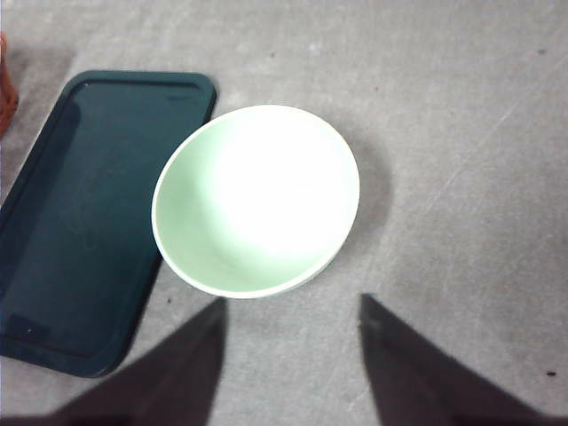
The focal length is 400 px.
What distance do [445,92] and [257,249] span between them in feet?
0.642

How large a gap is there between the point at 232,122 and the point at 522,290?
8.74 inches

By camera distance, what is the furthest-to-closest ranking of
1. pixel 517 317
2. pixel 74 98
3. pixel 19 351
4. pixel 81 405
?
1. pixel 74 98
2. pixel 19 351
3. pixel 517 317
4. pixel 81 405

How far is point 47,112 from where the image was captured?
0.398 metres

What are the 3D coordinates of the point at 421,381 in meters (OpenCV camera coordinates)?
(0.025, 0.032, 0.077)

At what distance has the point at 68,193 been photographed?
34.6cm

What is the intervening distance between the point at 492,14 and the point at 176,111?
0.290 metres

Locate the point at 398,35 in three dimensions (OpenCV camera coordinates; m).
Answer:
(0.094, -0.156, 0.358)

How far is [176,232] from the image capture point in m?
0.271

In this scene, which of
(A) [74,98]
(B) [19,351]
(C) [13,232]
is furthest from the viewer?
(A) [74,98]

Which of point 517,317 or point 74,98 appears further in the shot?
point 74,98

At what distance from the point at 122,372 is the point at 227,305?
208 millimetres

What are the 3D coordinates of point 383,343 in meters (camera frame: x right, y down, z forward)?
(0.022, 0.031, 0.095)

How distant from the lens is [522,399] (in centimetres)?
23.0

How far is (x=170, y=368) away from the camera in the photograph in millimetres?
82

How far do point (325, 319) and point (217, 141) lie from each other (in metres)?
0.148

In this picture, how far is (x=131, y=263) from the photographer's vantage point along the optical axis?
0.308 m

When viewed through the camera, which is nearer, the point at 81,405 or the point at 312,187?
the point at 81,405

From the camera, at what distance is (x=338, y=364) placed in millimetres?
255

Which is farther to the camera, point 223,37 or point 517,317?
point 223,37

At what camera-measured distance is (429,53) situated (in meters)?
0.343

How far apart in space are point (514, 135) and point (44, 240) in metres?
0.376

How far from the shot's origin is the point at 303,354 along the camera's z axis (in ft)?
0.859
